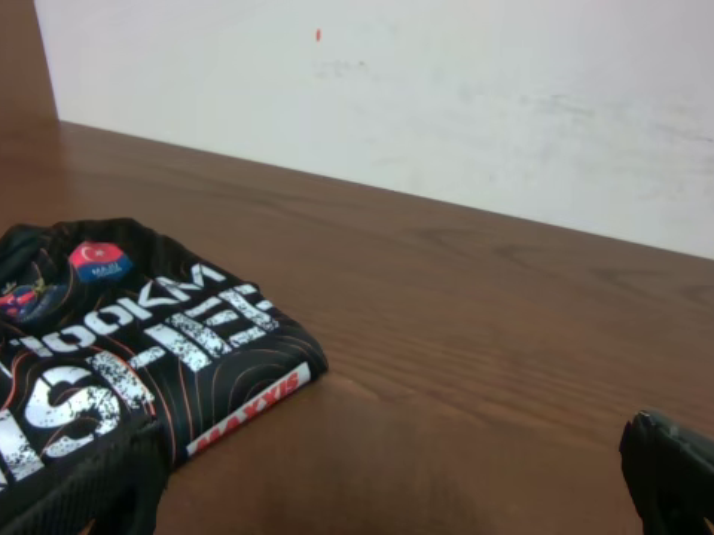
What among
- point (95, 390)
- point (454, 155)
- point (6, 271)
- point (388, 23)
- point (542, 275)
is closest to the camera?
point (95, 390)

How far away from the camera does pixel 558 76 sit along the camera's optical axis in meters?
0.52

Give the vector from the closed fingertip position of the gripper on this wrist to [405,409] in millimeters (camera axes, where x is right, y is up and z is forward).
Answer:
(25, -61, 225)

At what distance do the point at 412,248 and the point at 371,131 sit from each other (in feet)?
0.60

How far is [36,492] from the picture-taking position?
67mm

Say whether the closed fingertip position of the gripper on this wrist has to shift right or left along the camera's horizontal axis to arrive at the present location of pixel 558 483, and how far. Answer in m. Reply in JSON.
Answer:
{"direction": "right", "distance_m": 0.115}

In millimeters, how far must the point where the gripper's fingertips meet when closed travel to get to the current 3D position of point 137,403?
210

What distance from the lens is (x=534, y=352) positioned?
0.38 meters

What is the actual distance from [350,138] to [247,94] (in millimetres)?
141

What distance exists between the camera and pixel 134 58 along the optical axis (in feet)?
2.09

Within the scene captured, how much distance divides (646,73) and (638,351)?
0.31 metres

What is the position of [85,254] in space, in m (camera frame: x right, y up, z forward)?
(-0.201, 0.009, 0.375)

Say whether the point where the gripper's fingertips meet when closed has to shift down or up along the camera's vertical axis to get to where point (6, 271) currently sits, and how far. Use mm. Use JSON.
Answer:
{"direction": "up", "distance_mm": 31}

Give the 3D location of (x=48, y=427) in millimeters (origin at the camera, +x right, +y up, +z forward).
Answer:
(-158, -82, 260)

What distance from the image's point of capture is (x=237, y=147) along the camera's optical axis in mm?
661

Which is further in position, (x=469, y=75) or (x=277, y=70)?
(x=277, y=70)

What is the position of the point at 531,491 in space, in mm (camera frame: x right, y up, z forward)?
(103, -132, 275)

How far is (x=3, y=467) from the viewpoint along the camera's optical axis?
24.5 cm

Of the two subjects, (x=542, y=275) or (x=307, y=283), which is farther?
(x=542, y=275)

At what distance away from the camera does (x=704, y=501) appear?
6.8cm

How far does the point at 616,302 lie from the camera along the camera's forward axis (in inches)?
18.24

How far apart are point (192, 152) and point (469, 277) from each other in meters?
0.41

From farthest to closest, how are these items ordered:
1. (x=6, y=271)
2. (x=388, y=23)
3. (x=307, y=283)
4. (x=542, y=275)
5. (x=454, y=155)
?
(x=454, y=155), (x=388, y=23), (x=542, y=275), (x=307, y=283), (x=6, y=271)

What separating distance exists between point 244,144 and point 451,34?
0.981 ft

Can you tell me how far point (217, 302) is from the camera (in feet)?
1.11

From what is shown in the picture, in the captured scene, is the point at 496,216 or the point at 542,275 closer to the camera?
the point at 542,275

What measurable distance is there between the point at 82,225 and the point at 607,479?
16.97 inches
